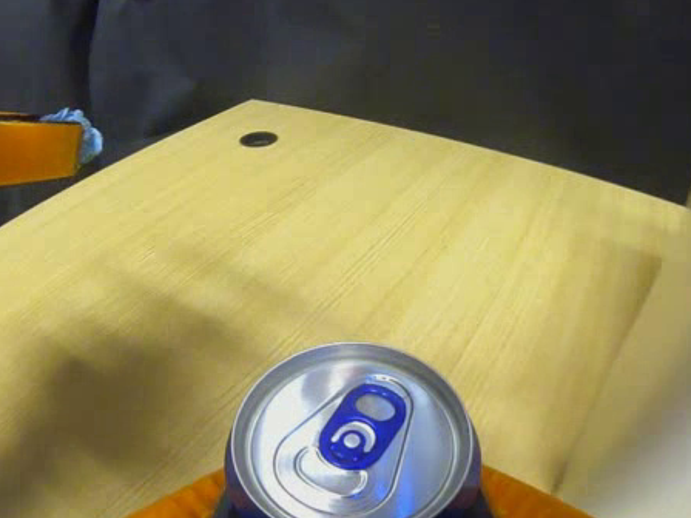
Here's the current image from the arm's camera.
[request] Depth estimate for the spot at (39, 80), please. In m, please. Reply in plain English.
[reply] The spot at (39, 80) sits about 0.501 m away.
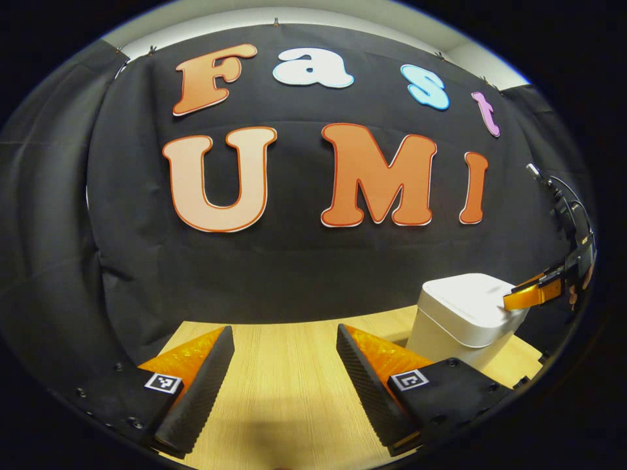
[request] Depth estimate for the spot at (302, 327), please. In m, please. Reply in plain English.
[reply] The spot at (302, 327) sits about 0.629 m away.
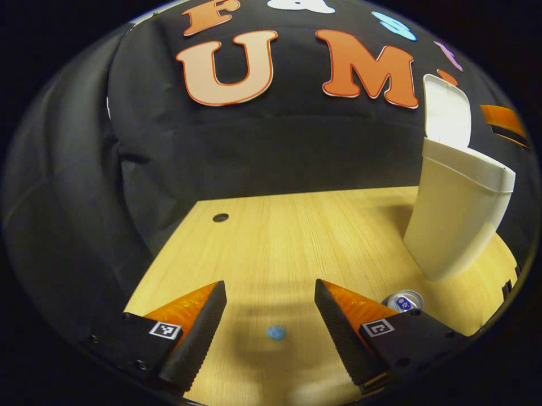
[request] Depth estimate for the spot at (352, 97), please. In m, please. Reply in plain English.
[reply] The spot at (352, 97) sits about 0.399 m away.
